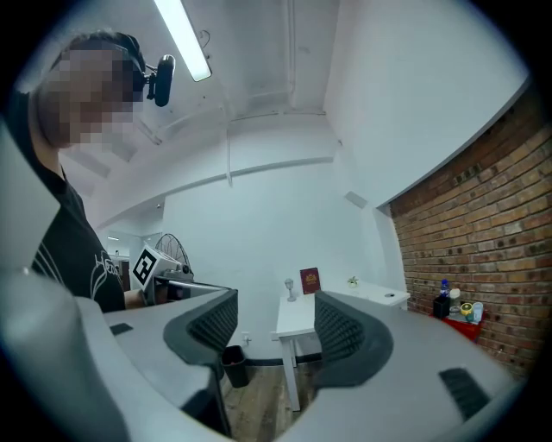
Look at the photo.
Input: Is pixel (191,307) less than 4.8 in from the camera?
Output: Yes
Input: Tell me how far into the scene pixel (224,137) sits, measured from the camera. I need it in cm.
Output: 152.6 cm
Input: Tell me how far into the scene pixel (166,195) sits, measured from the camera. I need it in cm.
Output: 143.4 cm
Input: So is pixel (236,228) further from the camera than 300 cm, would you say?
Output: No
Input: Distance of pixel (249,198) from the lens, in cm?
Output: 134.0 cm
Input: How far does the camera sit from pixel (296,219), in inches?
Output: 49.4 in
